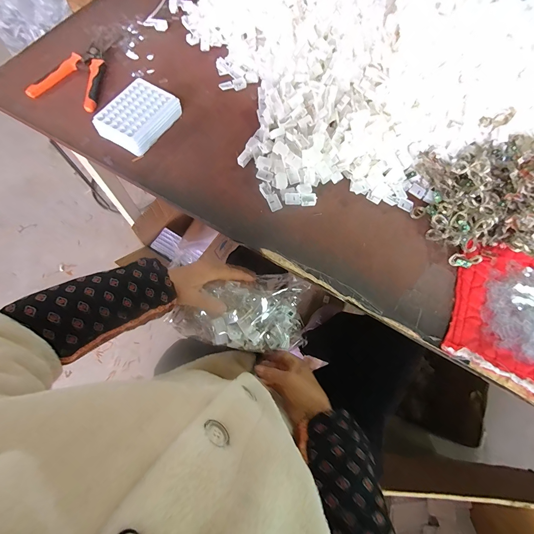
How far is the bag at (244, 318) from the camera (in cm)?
47.7
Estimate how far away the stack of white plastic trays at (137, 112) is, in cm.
52.5
